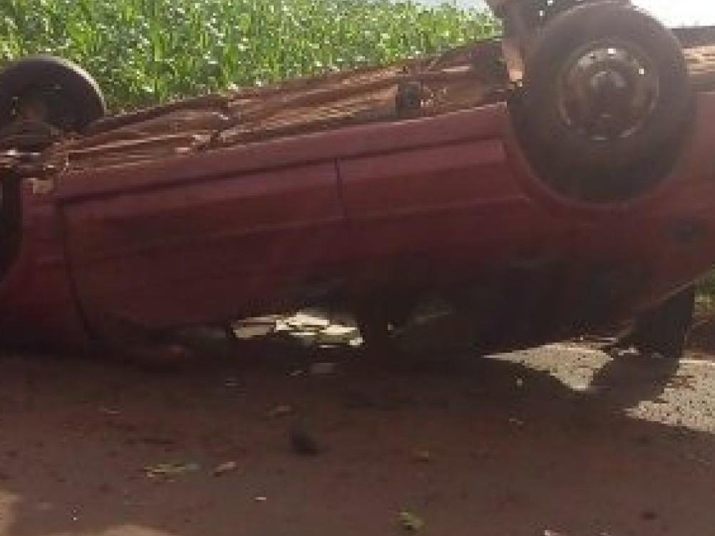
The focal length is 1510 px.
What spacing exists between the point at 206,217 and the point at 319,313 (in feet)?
3.23

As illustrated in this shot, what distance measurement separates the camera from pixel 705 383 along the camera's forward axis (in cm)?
654

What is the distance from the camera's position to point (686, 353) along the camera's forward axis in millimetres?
7203

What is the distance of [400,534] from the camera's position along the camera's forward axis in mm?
4643

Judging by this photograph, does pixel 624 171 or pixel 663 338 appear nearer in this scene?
pixel 624 171

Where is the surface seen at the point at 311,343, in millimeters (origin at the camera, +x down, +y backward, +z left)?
(350, -6935, 210)

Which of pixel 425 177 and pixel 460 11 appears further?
pixel 460 11

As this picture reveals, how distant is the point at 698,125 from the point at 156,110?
2817mm

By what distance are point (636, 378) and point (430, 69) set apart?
1.63 meters

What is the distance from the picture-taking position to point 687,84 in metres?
5.30

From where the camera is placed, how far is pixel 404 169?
18.3 feet

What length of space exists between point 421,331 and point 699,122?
142cm

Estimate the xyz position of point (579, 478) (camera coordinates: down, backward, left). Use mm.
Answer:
(728, -5205, -768)

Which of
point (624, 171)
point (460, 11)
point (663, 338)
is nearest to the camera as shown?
point (624, 171)

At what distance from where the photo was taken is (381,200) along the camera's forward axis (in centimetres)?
563

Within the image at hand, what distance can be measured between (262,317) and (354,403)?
635mm

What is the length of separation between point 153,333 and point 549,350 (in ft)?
6.22

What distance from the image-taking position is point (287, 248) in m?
5.80

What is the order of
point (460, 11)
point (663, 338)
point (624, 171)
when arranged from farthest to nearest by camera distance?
point (460, 11) > point (663, 338) > point (624, 171)

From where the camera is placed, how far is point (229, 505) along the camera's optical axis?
484cm

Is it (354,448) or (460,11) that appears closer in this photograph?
(354,448)

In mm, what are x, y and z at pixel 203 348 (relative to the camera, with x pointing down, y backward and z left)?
(356, -6626, 678)

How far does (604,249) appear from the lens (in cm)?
561
